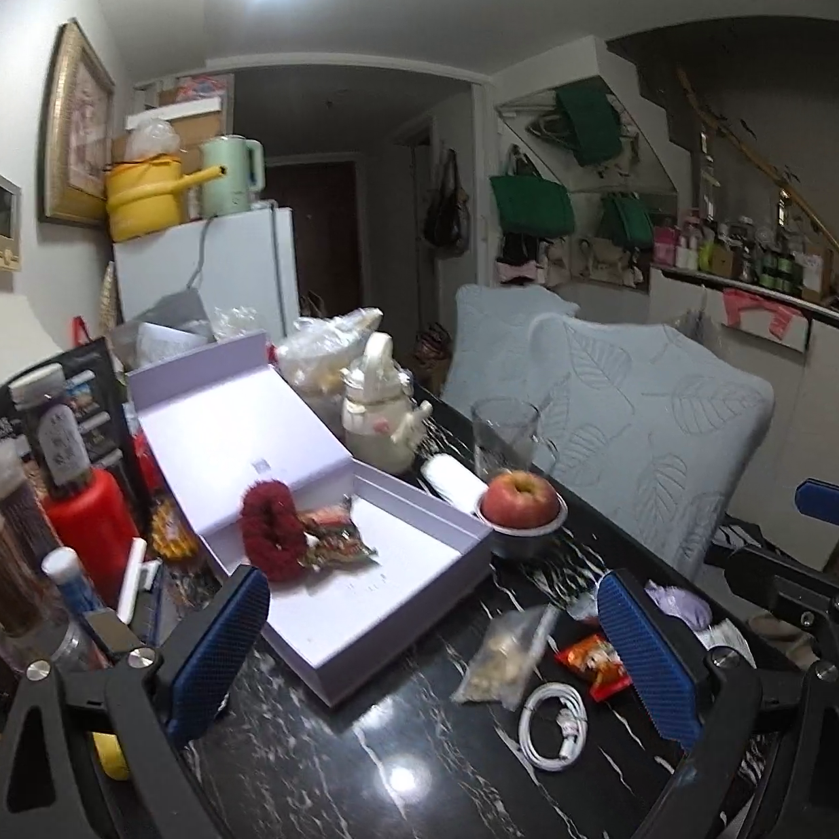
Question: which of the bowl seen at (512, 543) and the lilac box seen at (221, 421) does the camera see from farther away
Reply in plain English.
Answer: Of the bowl seen at (512, 543) and the lilac box seen at (221, 421), the one sitting further away is the lilac box.

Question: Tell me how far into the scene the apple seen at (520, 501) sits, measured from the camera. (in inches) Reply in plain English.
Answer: The distance from the camera to the apple seen at (520, 501) is 15.7 inches.

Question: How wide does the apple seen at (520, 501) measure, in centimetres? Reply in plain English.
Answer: A grasp on the apple seen at (520, 501) requires a jaw opening of about 7.9 centimetres.

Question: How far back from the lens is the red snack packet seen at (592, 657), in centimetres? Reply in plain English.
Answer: The red snack packet seen at (592, 657) is at a depth of 28.5 centimetres.

